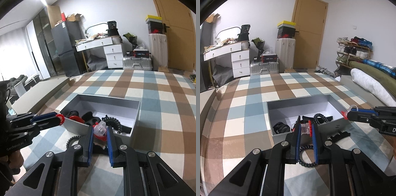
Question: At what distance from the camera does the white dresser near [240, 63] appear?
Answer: 131.0 cm

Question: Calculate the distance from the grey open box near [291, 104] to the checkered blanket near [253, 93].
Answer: 20.5 cm

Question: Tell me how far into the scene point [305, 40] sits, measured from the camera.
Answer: 195.7 cm

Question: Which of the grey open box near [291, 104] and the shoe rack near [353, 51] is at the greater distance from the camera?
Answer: the shoe rack

